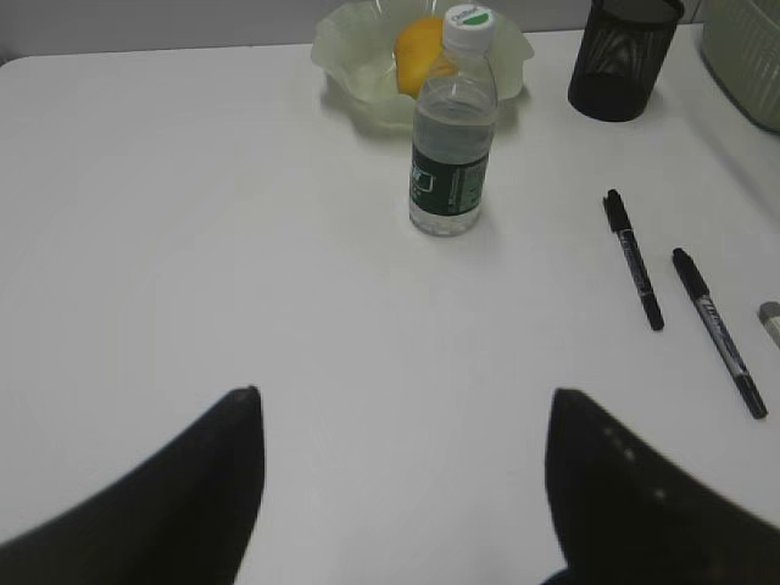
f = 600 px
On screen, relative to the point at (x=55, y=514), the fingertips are higher.
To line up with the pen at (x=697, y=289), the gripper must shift right.
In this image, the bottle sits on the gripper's right.
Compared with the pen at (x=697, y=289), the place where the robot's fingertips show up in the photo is lower.
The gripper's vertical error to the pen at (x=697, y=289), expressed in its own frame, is 9.8 centimeters down.
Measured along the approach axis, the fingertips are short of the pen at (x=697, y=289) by 31.7 centimeters.
